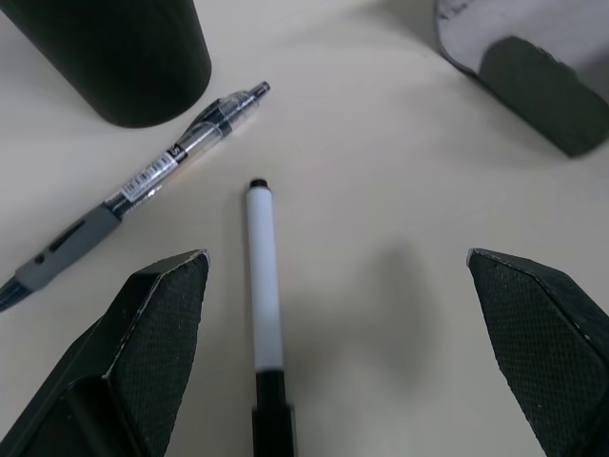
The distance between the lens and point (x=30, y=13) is 5 inches.
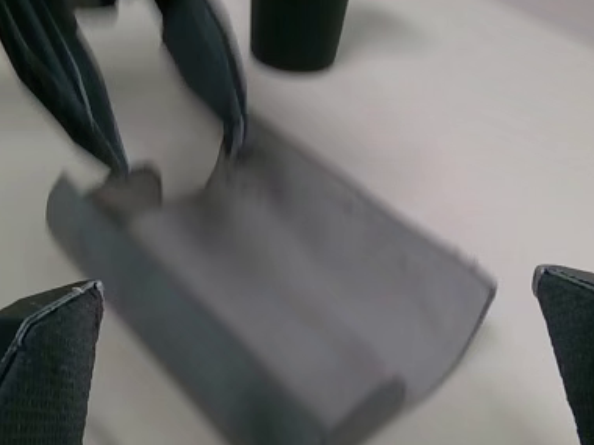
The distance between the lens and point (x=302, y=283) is 10 inches.
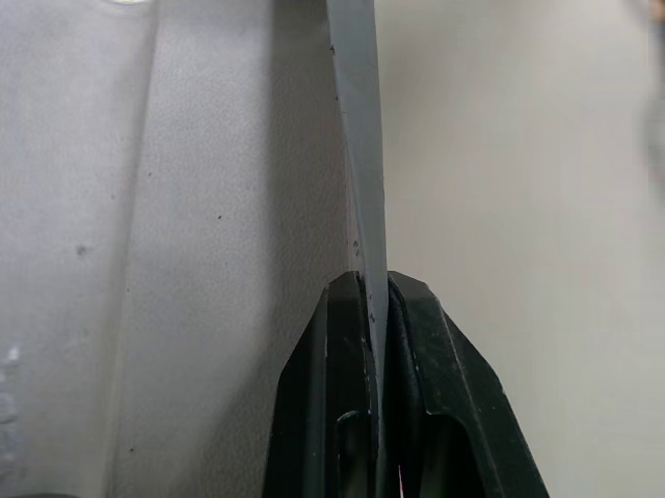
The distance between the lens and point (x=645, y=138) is 5 inches.
